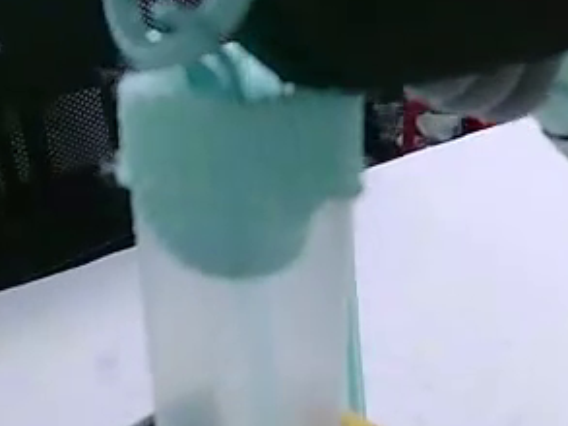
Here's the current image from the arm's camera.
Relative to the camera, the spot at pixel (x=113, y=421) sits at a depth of 380 mm.
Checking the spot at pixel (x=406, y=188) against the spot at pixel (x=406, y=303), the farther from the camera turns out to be the spot at pixel (x=406, y=188).
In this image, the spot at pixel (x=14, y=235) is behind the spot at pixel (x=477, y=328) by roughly 231 mm.
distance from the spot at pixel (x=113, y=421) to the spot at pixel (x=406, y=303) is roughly 154 mm
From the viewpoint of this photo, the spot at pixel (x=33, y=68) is 580 mm away.
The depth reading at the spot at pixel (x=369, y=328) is 421 mm.
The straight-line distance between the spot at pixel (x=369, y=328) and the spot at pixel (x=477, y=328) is 51 mm.
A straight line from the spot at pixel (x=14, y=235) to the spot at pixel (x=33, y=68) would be 133 mm long.
